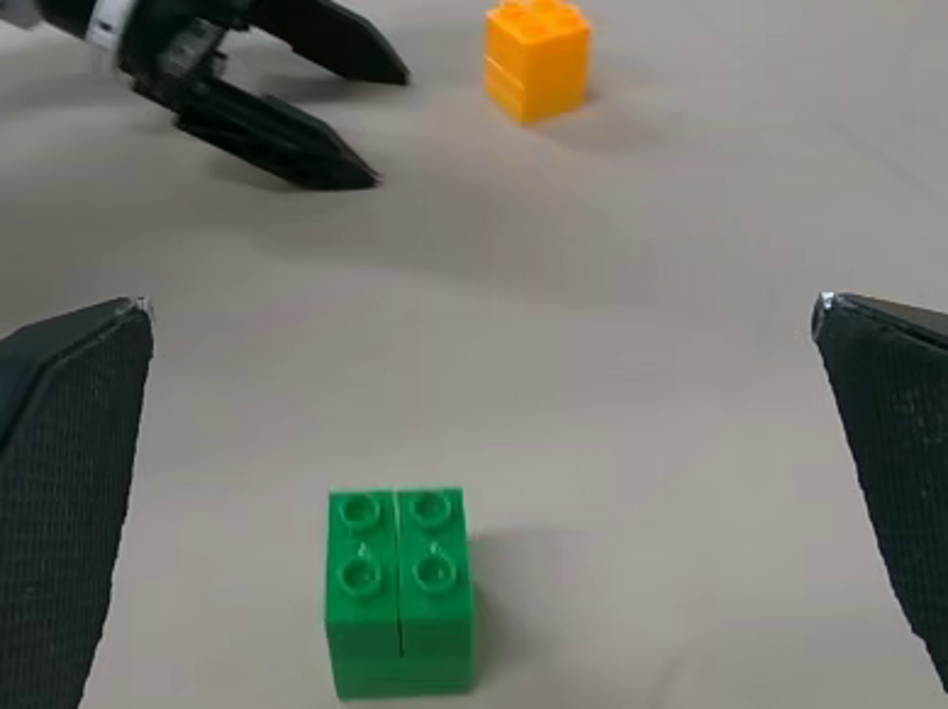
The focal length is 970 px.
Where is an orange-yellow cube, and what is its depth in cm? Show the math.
Position in the image: (537, 40)
Edge pixels: (486, 57), (588, 57)
Apparent span = 588 - 486 = 102 px
Real span ≈ 3.9 cm
Depth = focal length × real span / apparent span = 970 × 3.9 / 102 = 37.1 cm
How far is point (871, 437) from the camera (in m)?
0.091
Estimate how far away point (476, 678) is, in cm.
21.3
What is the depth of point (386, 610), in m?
0.190
